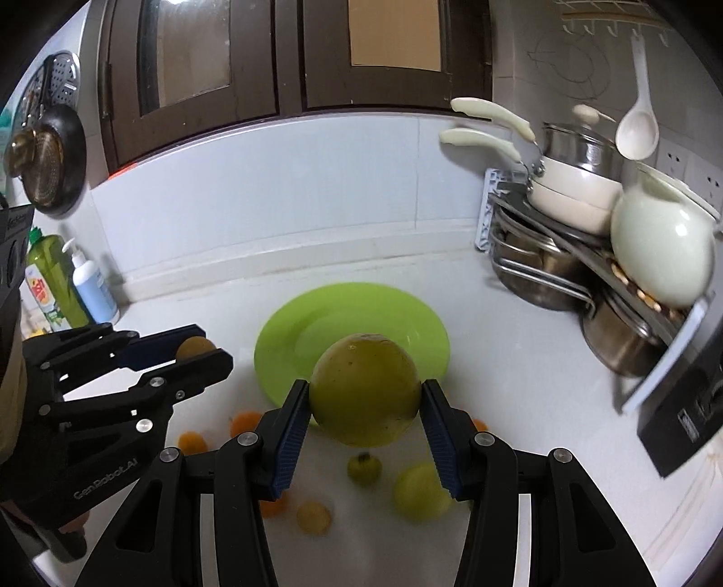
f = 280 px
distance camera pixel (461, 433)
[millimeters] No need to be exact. 80 millimetres
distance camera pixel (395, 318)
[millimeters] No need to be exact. 358 millimetres
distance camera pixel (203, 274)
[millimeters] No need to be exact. 438 millimetres
